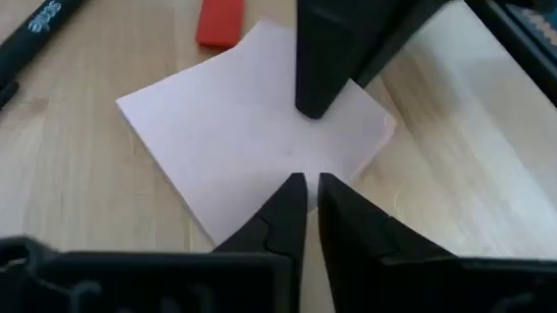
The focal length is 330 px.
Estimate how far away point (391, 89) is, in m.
0.160
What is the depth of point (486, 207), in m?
0.129
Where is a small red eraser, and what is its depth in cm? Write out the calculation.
Pixel: (222, 15)
Endpoints: (199, 14), (243, 21)
Size in the image = √((243 − 199)² + (21 − 14)²) = 45 px
True size ≈ 2.2 cm
Depth = focal length × true size ÷ size in the image = 330 × 2.2 ÷ 45 = 16.1 cm
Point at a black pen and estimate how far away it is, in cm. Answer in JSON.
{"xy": [34, 33], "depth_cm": 13.8}
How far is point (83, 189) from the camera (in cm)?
10.7
